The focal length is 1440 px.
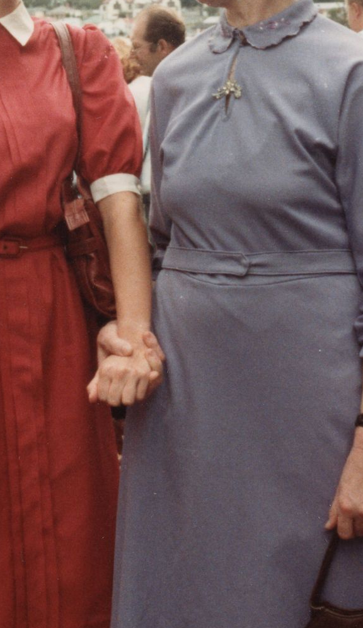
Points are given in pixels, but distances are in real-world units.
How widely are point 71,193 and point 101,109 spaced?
186mm

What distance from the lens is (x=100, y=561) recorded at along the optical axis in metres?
2.94

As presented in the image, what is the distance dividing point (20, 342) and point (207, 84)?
2.02 feet

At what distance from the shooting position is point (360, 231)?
8.33 feet

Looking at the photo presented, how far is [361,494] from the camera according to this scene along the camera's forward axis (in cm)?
253

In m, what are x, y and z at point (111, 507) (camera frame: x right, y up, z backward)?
(-0.15, -0.40, -2.97)

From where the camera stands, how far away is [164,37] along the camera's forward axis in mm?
7228

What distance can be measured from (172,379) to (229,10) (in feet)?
2.30

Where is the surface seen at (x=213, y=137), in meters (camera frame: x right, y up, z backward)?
(0.06, 0.32, -2.62)

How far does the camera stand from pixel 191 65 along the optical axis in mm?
2763

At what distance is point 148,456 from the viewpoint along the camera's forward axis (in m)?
2.72

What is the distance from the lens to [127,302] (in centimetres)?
281

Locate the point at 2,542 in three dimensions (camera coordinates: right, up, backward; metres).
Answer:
(-0.35, -0.45, -2.84)

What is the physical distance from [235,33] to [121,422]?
45.1 inches

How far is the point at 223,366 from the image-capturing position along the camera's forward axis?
2.63m

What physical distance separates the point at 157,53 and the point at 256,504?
492cm

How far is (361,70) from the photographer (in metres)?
2.51

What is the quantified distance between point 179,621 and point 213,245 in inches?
28.1
